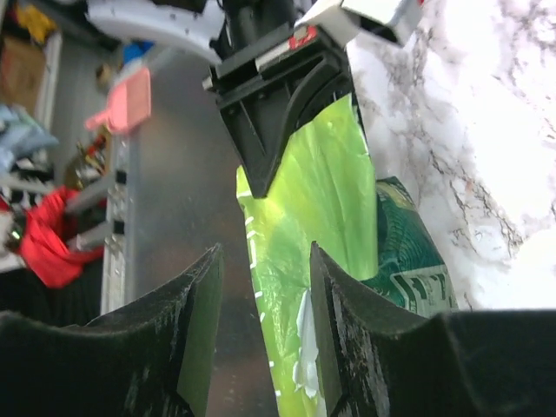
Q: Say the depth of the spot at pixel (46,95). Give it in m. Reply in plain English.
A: The spot at pixel (46,95) is at a depth of 1.922 meters.
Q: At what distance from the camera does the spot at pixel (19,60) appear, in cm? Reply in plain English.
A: The distance from the camera to the spot at pixel (19,60) is 187.9 centimeters.
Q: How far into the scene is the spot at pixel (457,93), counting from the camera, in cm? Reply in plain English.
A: The spot at pixel (457,93) lies at roughly 36.1 centimeters from the camera.
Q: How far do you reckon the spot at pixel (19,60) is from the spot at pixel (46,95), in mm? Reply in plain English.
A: distance from the spot at pixel (19,60) to the spot at pixel (46,95) is roughly 219 millimeters
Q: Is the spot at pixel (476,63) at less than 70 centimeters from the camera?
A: Yes
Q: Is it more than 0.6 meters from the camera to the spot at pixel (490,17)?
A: No
